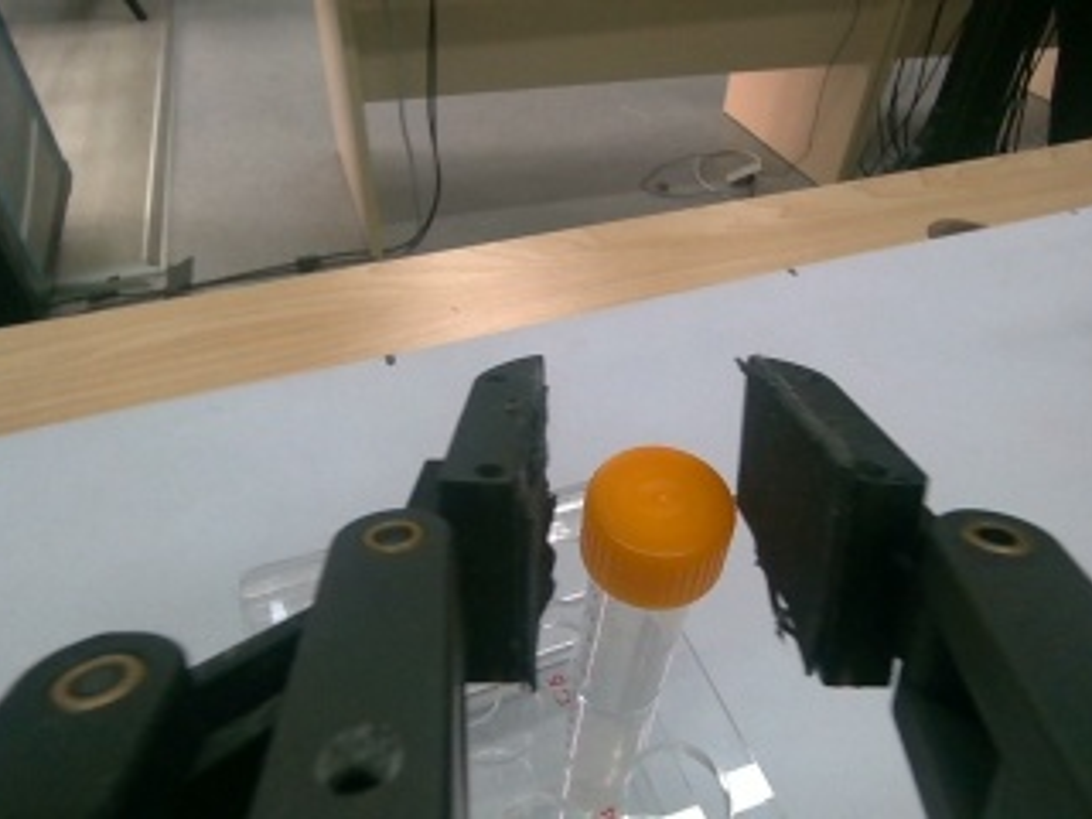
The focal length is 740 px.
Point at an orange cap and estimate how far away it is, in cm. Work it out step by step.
Position in the image: (656, 523)
Edge pixels: (656, 448), (656, 605)
Size in the image = 605 − 448 = 157 px
True size ≈ 1.9 cm
Depth = focal length × true size / size in the image = 740 × 1.9 / 157 = 9.0 cm
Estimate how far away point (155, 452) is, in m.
0.263
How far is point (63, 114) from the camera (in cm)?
205.8
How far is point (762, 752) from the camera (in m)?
0.197
